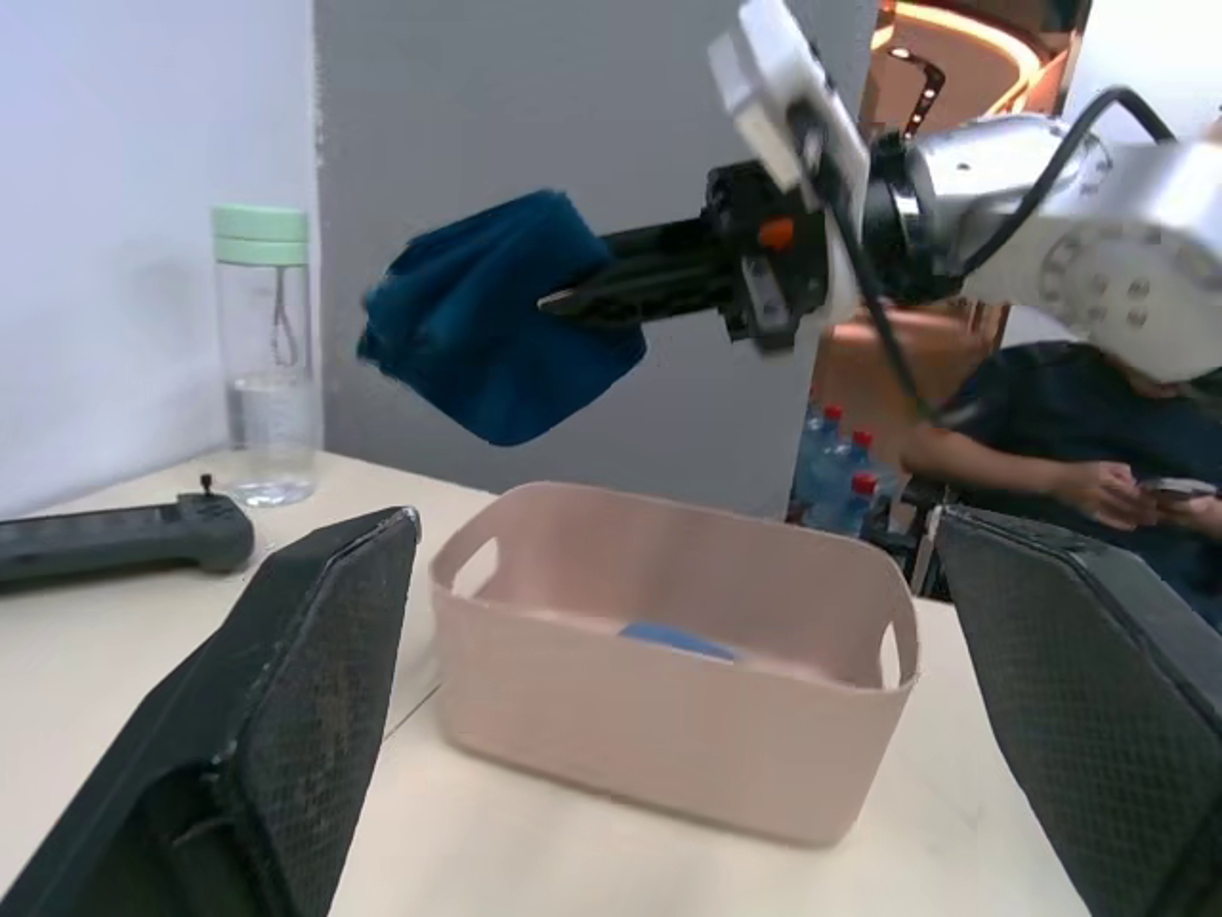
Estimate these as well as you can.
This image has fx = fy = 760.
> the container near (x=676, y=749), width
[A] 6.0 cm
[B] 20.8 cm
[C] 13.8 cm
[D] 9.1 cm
[B]
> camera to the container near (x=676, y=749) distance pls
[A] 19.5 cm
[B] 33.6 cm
[B]
